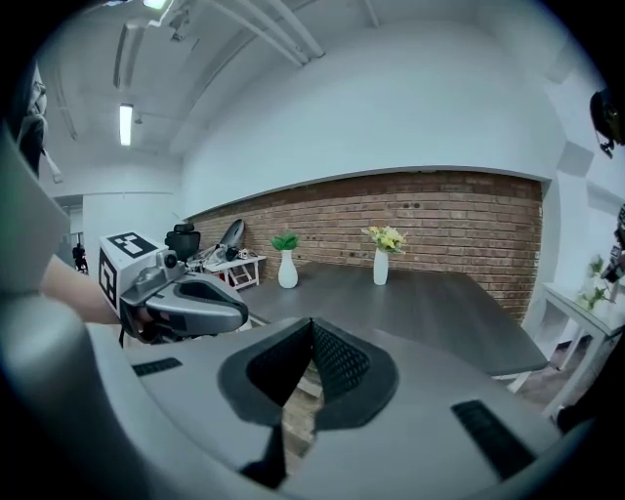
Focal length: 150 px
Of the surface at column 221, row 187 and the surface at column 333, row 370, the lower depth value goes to the surface at column 333, row 370.
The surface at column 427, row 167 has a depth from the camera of 69.7cm.
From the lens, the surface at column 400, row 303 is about 54.7cm away.
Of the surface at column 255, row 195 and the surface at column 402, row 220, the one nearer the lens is the surface at column 402, row 220.
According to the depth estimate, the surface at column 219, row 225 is 213.3cm from the camera.
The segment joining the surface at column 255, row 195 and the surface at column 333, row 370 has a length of 165.5cm.
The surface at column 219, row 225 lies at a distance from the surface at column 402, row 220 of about 244.9cm.
